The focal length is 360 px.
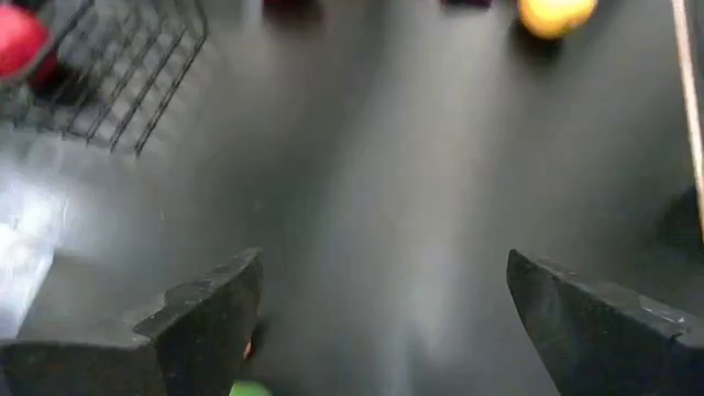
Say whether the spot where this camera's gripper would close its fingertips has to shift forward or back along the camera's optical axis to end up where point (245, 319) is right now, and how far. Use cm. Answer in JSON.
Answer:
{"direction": "back", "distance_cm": 1.8}

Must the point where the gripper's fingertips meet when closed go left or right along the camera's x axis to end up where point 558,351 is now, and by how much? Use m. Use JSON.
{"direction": "right", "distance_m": 0.038}

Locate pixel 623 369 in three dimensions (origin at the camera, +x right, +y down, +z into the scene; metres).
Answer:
(0.050, 0.031, 0.066)

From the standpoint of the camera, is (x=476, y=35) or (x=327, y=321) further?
(x=476, y=35)

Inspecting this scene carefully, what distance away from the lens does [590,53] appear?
1.138ft

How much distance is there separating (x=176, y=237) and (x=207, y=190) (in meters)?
0.046

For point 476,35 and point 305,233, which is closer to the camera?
point 305,233

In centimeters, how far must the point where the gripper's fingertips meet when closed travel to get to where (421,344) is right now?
16.6

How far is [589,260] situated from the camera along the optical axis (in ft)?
0.874

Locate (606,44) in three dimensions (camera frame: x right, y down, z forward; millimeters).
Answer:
(250, -156, 350)

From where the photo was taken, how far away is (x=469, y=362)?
24.3cm

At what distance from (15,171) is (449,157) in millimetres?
400

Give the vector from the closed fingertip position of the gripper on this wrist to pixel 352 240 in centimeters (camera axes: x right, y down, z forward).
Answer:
(-1.2, 1.2, 17.4)

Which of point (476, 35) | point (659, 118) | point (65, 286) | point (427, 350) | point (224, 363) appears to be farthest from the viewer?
point (476, 35)

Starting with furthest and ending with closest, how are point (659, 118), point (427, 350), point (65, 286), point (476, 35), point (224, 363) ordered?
1. point (476, 35)
2. point (659, 118)
3. point (65, 286)
4. point (427, 350)
5. point (224, 363)

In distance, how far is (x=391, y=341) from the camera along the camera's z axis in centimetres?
25.2

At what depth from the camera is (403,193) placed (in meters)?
0.298

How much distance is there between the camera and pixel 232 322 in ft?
0.275

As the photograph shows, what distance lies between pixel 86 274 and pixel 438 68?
36.0 centimetres

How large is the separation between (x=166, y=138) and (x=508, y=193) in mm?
313

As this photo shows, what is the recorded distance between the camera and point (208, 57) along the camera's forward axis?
0.375m

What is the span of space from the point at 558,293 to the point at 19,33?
18.58 inches

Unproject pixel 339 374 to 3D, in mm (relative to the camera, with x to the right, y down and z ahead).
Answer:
(-11, 120, 245)

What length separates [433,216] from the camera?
0.288 metres

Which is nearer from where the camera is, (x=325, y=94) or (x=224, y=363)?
(x=224, y=363)

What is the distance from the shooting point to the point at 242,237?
290mm

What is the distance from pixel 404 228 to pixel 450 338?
0.087m
